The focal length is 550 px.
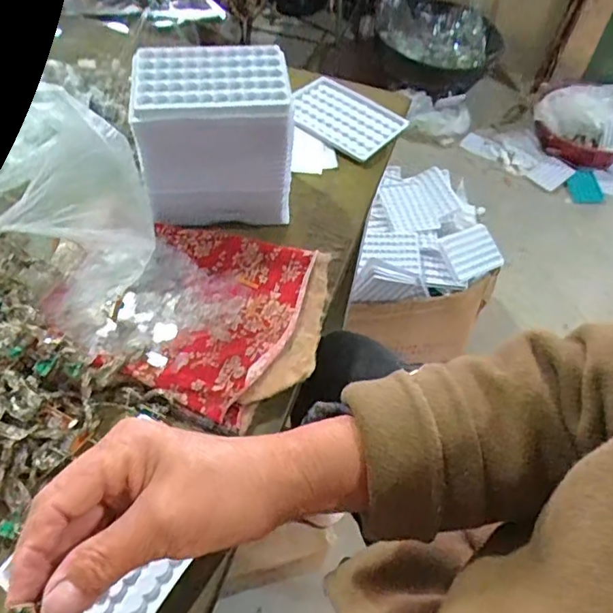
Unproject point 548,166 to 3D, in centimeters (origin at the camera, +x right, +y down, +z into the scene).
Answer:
(77.3, -44.7, 173.9)

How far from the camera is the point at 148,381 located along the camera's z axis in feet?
1.334

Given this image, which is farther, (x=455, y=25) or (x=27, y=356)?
(x=455, y=25)

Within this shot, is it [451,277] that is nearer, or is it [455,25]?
[451,277]

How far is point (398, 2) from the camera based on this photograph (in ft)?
5.539

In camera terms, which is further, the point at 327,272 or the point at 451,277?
the point at 451,277

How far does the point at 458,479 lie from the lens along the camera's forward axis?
0.279 meters

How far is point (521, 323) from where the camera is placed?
1506 mm

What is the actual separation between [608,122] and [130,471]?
6.198ft

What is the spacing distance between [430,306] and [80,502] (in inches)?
33.77

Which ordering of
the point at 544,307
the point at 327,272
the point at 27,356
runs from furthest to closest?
1. the point at 544,307
2. the point at 327,272
3. the point at 27,356

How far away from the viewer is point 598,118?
169.5 cm

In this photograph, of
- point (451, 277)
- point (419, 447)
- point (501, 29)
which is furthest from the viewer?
point (501, 29)

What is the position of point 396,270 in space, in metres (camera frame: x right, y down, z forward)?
(0.162, -0.066, 0.981)

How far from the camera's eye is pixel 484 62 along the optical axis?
6.031 feet

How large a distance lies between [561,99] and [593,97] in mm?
157

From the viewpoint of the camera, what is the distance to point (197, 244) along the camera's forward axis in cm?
48.5

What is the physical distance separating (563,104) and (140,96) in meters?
1.543

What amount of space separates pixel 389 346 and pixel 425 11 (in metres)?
1.237

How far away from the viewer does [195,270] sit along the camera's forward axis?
1.554ft

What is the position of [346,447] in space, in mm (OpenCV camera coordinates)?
(20, 72, 277)

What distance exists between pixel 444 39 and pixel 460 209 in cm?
106.0

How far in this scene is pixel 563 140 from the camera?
1.709 metres
